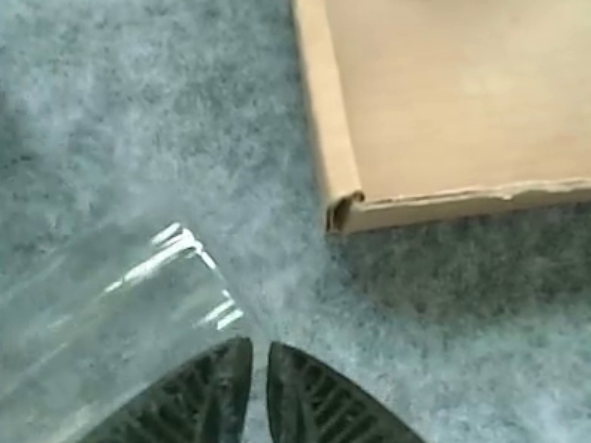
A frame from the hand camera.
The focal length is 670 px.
Looking through the camera, the spot at pixel 506,0 is about 15.8 cm away.
The vector from the bottle at pixel 21,367 to the brown box floor at pixel 529,72 has a length of 13.4 cm.
For the spot at pixel 379,212 versus the spot at pixel 563,96, the deeper object is the spot at pixel 563,96.
The distance from the camera to the brown box floor at pixel 529,72 is 15.6 cm.
Going straight from the spot at pixel 563,96 to the spot at pixel 126,230 covers 10.5 cm.
The distance from the camera to the spot at pixel 332,376 is 11.9 cm.
